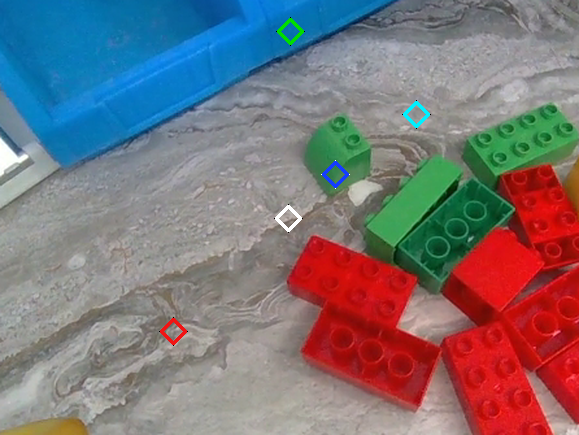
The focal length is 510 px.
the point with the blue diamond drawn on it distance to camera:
30.7 centimetres.
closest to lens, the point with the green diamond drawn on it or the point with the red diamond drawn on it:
The point with the red diamond drawn on it.
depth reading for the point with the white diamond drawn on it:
31.7 centimetres.
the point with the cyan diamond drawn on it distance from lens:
34.6 centimetres.
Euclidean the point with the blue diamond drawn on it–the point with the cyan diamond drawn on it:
8.3 centimetres.
